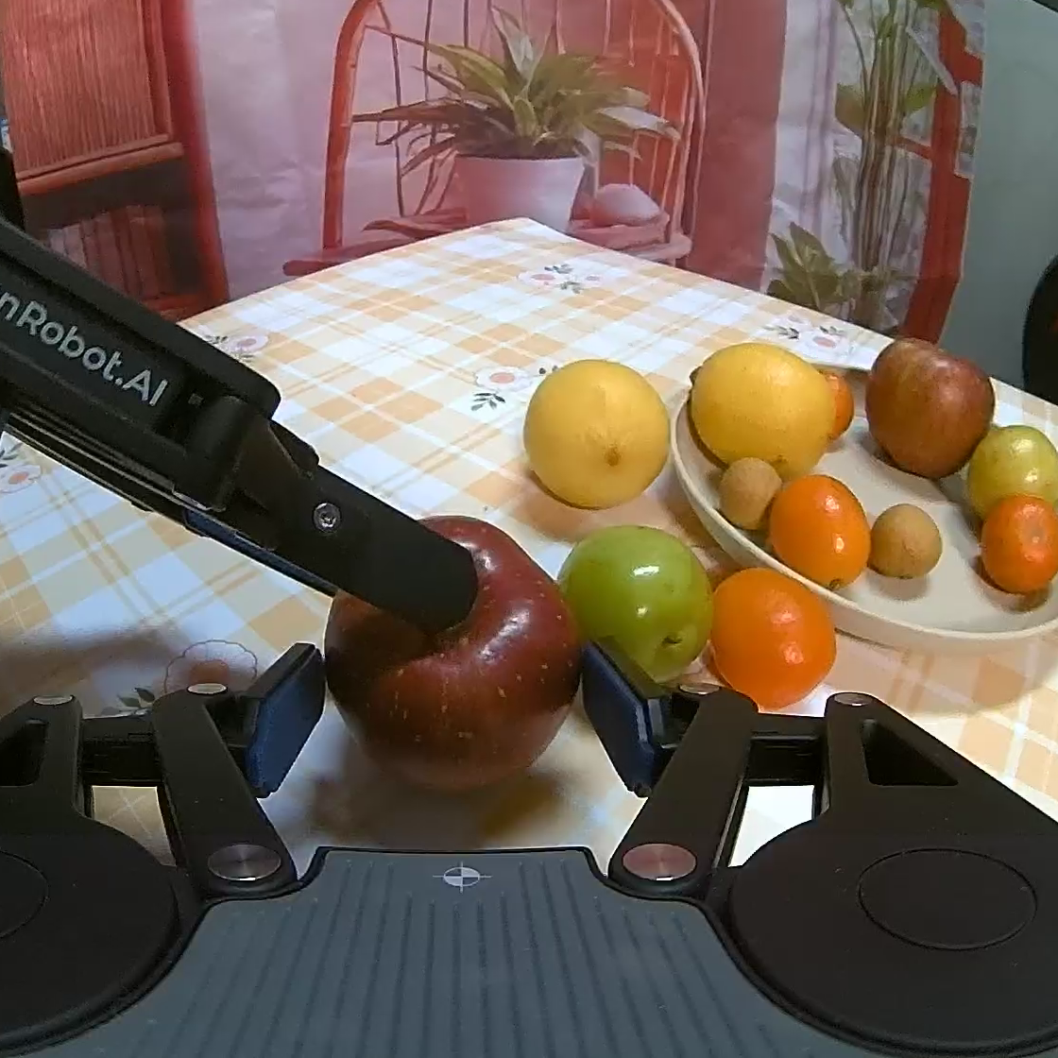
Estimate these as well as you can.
Were the wrist camera rolled upside down about its lens axis, would the orange at pixel <818, 527> show up to the right or left of the apple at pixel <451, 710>? -> left
Along the image's horizontal, which way should someone push the green fruit at pixel <635, 587> to move it toward the orange at pixel <818, 527>, left or right? -> right
Cropping steadily from the right border, which object starts losing pixels first: the apple or the green fruit at pixel <635, 587>? -> the green fruit
